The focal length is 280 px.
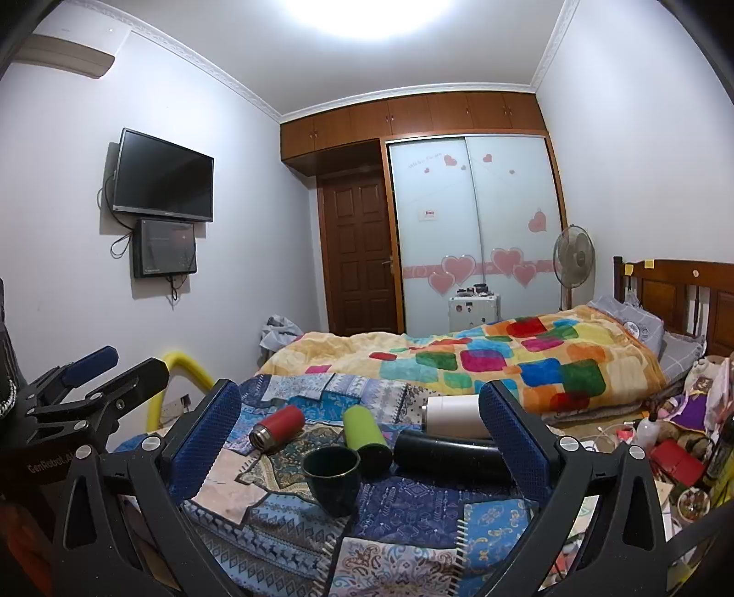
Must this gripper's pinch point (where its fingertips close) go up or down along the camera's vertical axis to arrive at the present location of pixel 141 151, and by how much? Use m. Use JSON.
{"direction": "up", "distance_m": 0.803}

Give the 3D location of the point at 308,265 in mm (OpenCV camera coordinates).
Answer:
(-553, -431, 3060)

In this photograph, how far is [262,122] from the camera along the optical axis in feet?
6.981

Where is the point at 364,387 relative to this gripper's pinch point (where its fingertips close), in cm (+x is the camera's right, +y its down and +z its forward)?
(1.3, 20.0, 66.2)

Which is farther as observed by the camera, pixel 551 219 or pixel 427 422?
pixel 551 219

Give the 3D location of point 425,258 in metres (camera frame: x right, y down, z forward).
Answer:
(0.561, -0.388, 2.321)

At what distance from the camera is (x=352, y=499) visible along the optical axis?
0.299m

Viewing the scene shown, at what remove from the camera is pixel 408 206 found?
90.63 inches

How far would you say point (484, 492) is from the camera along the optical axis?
1.016 feet

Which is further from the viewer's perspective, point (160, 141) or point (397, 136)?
point (397, 136)

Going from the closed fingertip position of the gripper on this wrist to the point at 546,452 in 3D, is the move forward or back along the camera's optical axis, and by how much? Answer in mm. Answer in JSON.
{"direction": "back", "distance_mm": 64}

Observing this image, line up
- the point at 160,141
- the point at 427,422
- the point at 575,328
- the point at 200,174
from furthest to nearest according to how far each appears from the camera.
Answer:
1. the point at 200,174
2. the point at 160,141
3. the point at 575,328
4. the point at 427,422

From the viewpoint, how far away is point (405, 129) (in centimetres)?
215.5

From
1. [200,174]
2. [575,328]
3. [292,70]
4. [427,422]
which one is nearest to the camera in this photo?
[427,422]

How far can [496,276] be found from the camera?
84.65 inches

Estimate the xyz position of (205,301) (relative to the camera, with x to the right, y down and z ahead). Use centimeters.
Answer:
(-94.5, -2.0, 157.3)

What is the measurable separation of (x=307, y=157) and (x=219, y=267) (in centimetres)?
152.0

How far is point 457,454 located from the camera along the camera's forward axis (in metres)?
0.345

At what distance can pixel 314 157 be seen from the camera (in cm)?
255.1

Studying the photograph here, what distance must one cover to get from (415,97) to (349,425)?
271.9 centimetres

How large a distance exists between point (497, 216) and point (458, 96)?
1.205 meters

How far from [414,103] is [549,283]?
200.3 cm

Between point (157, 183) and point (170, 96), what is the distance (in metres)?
0.665

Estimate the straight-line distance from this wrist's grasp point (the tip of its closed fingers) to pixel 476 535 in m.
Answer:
0.297

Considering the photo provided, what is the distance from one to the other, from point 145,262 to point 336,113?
86.95 inches

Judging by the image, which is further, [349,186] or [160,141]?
[349,186]

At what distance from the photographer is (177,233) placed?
49.85 inches
